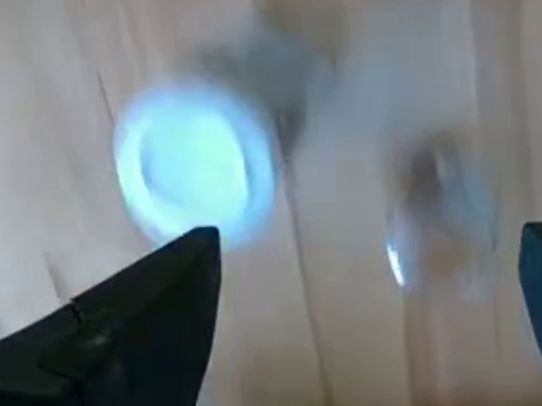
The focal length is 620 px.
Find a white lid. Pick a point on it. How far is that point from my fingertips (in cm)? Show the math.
Where the fingertips would meet: at (367, 250), depth ≈ 11.0 cm
White lid: at (197, 137), depth ≈ 16.4 cm
Ahead = object depth - fingertip depth = 16.4 - 11.0 = 5.4 cm
Right of the fingertips ≈ -4.0 cm
Down from the fingertips ≈ -2.0 cm
Distance = sqrt(ahead^2 + right^2 + down^2) = sqrt(5.4^2 + (-4.0)^2 + (-2.0)^2) = 7.0 cm
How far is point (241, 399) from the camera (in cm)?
33.0
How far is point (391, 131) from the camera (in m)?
0.27
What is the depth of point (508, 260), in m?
0.28
